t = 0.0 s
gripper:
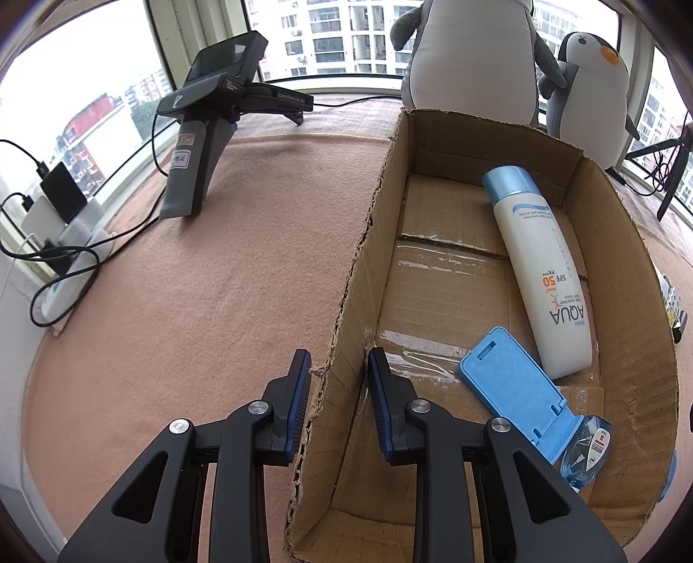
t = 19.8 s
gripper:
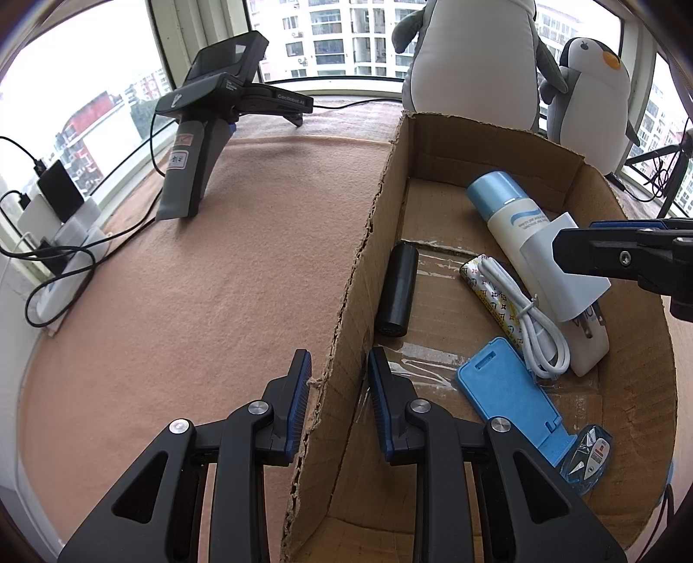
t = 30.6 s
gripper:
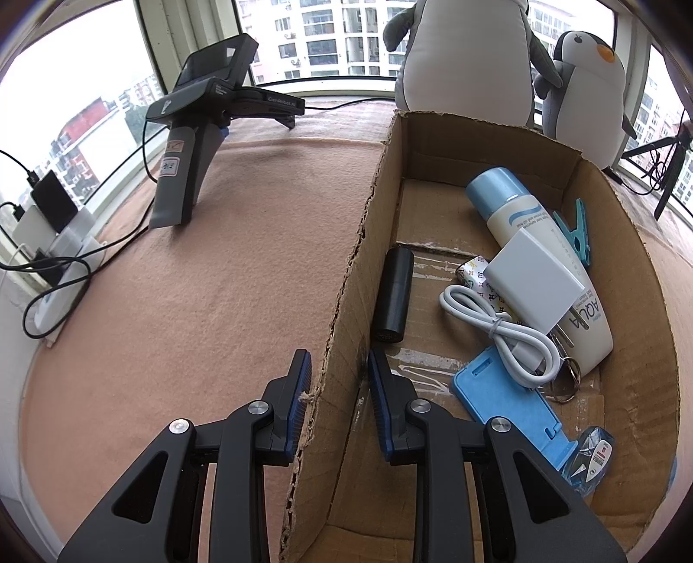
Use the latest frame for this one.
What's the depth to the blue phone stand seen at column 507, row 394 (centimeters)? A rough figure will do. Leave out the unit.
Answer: 10
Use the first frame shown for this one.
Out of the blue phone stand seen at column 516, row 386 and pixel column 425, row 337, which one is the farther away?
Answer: pixel column 425, row 337
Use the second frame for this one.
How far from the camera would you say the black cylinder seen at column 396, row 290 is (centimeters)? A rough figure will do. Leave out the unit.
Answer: 14
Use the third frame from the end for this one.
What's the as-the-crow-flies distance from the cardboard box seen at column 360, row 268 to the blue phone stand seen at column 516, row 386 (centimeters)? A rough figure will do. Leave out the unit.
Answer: 10
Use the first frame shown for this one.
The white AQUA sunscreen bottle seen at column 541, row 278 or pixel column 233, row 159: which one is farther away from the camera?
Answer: pixel column 233, row 159
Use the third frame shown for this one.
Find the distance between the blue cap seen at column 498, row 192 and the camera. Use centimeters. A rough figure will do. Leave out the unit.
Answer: 14
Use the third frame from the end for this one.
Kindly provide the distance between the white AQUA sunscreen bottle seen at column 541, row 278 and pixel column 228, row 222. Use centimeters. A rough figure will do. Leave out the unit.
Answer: 23
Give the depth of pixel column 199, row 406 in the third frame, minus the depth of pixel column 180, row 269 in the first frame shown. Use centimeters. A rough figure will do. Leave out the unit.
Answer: -6
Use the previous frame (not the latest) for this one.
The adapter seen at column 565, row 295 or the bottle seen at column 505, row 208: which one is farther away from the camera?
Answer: bottle
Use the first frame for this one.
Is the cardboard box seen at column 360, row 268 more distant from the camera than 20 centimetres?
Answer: no
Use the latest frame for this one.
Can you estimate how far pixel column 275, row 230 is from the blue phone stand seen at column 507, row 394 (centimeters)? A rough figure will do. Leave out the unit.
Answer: 18
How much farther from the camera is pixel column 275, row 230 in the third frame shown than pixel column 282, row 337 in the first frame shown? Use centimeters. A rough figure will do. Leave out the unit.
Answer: 4
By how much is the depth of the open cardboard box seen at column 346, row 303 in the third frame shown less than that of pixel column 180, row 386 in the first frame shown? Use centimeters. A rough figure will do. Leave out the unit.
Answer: 5
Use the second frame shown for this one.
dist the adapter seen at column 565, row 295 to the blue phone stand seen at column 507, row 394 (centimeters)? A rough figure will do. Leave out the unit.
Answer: 6
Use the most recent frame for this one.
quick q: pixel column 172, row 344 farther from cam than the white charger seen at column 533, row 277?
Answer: yes
